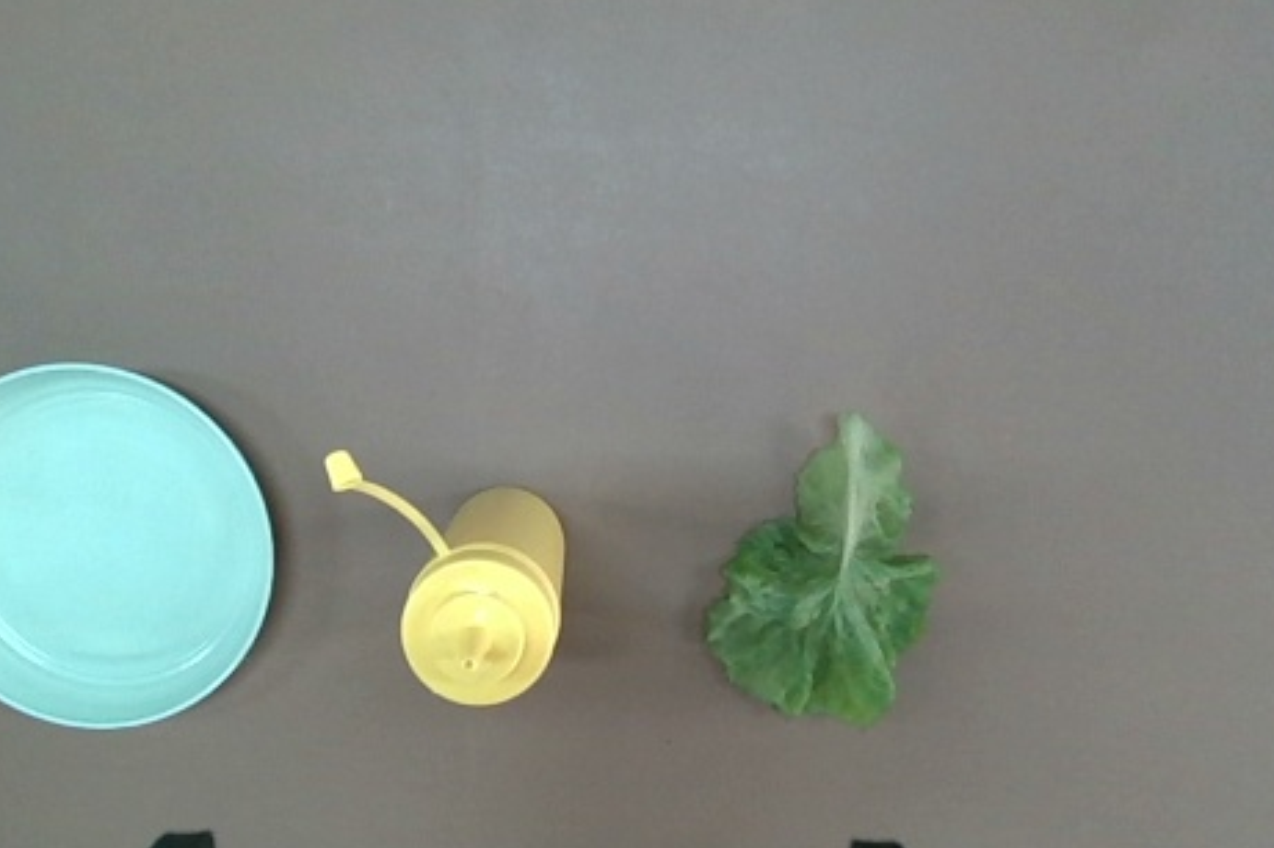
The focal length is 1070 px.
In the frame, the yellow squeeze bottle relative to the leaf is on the left.
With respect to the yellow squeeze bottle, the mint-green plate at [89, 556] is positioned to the left in the frame.
